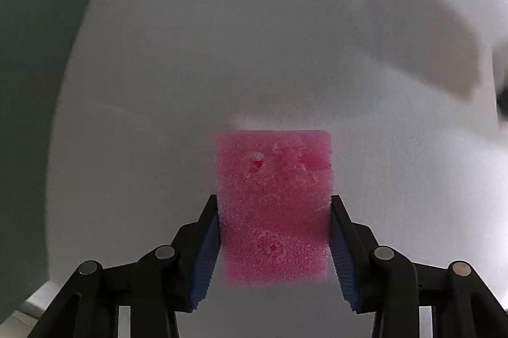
the pink sponge at (273, 176) grasp width: 4.3 cm.
